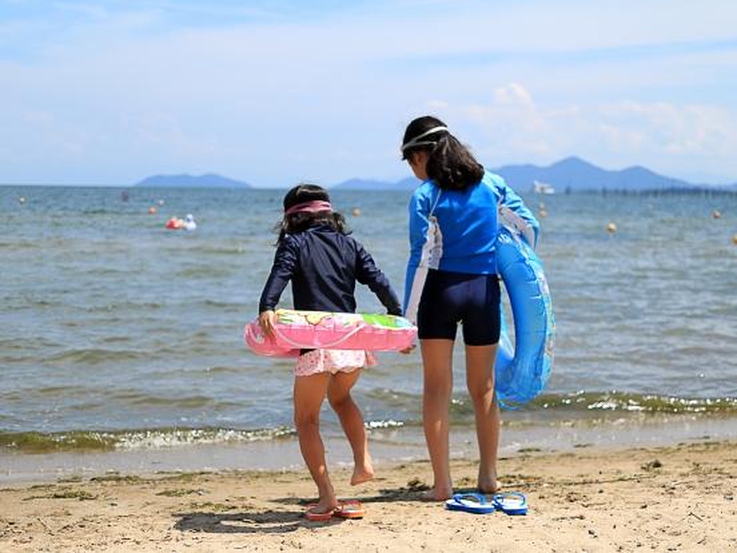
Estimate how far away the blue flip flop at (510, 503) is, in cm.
530.5
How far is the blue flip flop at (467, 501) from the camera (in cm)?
536.7
